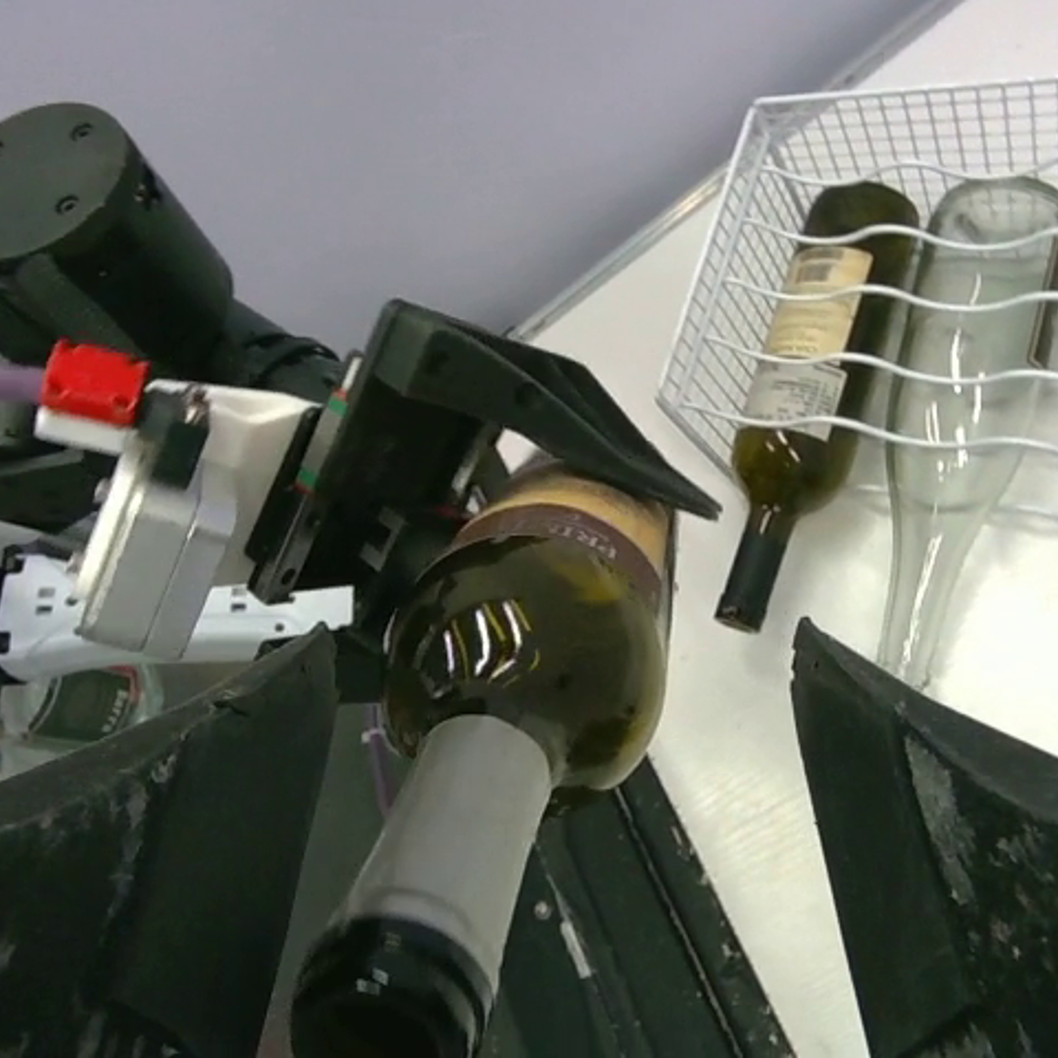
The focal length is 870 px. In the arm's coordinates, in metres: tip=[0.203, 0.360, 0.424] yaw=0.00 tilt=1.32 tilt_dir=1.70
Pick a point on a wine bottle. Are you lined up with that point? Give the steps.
Wine bottle: pixel (527, 644)
Spot straight below the gripper: (913, 834)
Gap right in the image ≈ -0.029 m
Gap up in the image ≈ 0.015 m
Image right, in the arm's axes = (cos(yaw), sin(yaw)) = (cos(0.00), sin(0.00)) = (1.000, 0.000)
Image up, in the arm's axes = (-sin(yaw), cos(yaw)) = (0.000, 1.000)
Move = gap right × image right + gap up × image up = -0.029 × (1.000, 0.000) + 0.015 × (0.000, 1.000) = (-0.029, 0.015) m
New position = tip + move = (0.203, 0.360) + (-0.029, 0.015) = (0.174, 0.375) m
Length of the move = √((-0.029)² + 0.015²) = 0.033 m
Lined up (within 0.02 m)? 0.033 ≥ 0.02, so no
